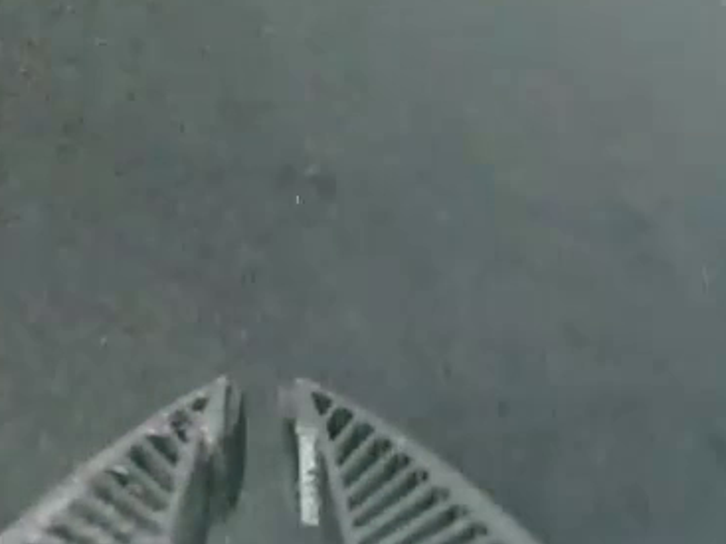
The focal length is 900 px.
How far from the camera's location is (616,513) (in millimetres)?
245

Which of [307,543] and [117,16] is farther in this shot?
[117,16]

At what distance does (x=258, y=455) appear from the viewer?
8.90 inches

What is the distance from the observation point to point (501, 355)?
25.9 cm

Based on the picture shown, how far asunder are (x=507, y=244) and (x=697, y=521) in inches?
3.70

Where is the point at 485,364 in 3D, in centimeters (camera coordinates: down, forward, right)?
(2.6, 25.6, 3.4)

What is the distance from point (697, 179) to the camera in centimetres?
33.1

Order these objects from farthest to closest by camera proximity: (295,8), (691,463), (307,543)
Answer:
(295,8), (691,463), (307,543)

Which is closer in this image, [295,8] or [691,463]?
[691,463]

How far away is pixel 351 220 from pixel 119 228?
0.068 metres

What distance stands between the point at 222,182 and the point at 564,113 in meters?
0.133

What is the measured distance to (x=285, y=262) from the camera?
10.12 inches

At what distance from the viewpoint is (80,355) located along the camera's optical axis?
8.92 inches

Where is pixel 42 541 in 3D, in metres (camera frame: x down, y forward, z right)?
(0.028, 0.093, -0.033)

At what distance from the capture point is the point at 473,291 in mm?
268

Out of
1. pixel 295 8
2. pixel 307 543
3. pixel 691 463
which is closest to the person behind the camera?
pixel 307 543

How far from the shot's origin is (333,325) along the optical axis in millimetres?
249

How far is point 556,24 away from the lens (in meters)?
0.354

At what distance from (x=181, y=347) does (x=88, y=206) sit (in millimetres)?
50

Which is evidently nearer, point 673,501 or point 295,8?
point 673,501

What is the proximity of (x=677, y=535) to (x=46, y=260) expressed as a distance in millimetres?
184

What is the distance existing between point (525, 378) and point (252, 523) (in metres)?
0.089

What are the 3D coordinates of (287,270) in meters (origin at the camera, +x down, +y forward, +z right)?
(-0.001, 0.255, -0.021)
